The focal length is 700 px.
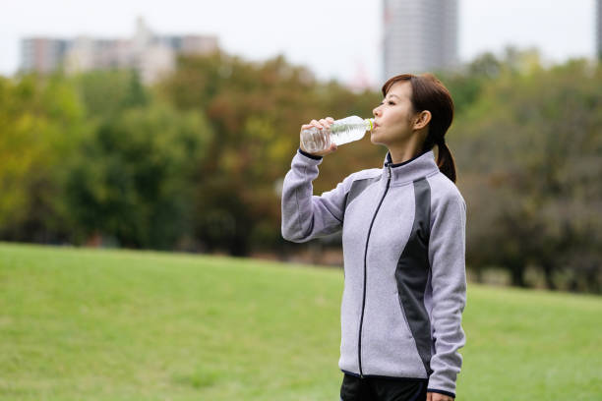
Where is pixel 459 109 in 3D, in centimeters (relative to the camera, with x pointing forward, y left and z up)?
(4406, -1000, 572)

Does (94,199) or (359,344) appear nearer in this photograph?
(359,344)

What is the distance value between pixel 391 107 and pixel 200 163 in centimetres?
3608

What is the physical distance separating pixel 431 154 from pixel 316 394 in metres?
5.45

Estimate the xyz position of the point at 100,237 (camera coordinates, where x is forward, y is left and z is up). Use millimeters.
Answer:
(36562, 10451, -1926)

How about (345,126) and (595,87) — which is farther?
(595,87)

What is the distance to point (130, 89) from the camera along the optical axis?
3956 centimetres

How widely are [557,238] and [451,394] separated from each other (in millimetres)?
28355

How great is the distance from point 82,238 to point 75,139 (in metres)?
5.53

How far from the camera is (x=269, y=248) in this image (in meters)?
47.0

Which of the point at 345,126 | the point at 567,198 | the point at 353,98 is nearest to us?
the point at 345,126

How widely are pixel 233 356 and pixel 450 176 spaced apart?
761 cm

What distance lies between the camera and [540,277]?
32.4 meters

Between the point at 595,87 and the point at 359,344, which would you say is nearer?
the point at 359,344

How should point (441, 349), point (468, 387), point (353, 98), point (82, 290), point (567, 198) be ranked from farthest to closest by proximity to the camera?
point (353, 98) > point (567, 198) > point (82, 290) > point (468, 387) > point (441, 349)

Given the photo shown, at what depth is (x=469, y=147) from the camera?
32.7m

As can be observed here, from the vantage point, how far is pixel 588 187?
2839 cm

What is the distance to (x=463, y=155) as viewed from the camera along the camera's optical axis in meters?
32.9

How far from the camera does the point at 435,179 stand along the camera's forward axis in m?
2.84

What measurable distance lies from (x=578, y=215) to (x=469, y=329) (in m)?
17.2

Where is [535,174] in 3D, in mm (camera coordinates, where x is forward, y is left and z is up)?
(30594, -10249, 1139)

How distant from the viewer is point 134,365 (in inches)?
361

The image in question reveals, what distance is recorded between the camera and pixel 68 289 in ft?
36.3
